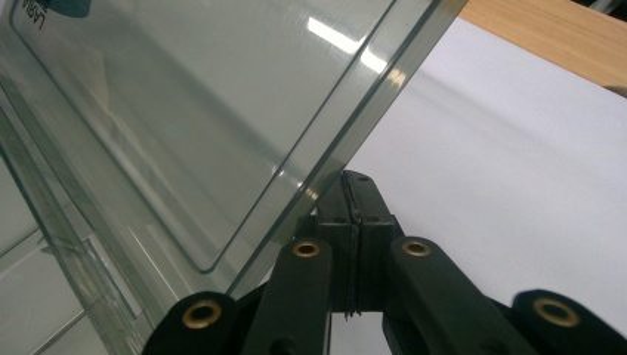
Looking through the camera, pixel (559, 21) is about 22.5 cm away.
Looking through the camera, the lid @ (222, 111) is about 17.6 cm away.
Looking through the camera, pixel (402, 222) is about 13.9 cm away.
Looking through the camera, pixel (110, 130) is about 17.7 cm away.
